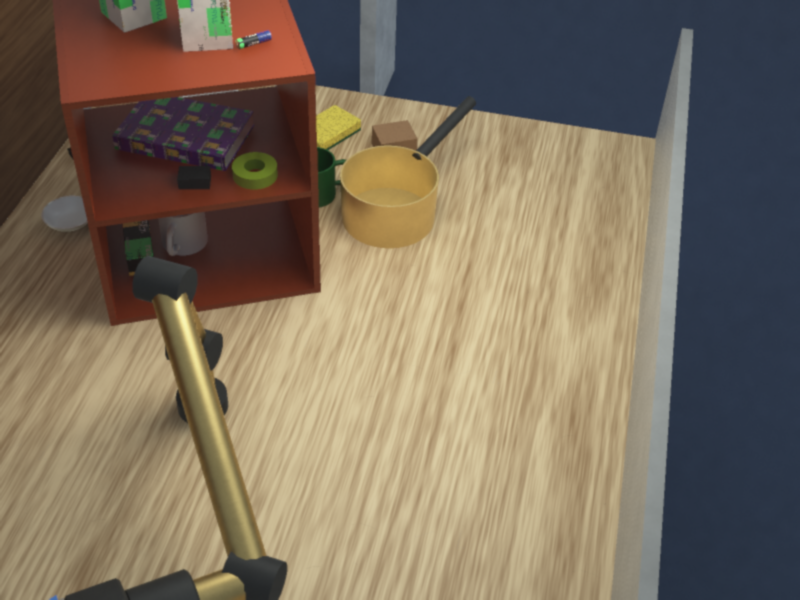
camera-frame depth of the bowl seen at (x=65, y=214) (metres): 1.9
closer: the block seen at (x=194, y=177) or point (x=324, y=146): block seen at (x=194, y=177)
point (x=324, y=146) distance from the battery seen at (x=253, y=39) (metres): 0.5
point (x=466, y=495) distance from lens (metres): 1.5
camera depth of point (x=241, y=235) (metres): 1.9
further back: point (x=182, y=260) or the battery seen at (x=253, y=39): point (x=182, y=260)
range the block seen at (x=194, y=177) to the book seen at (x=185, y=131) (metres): 0.1
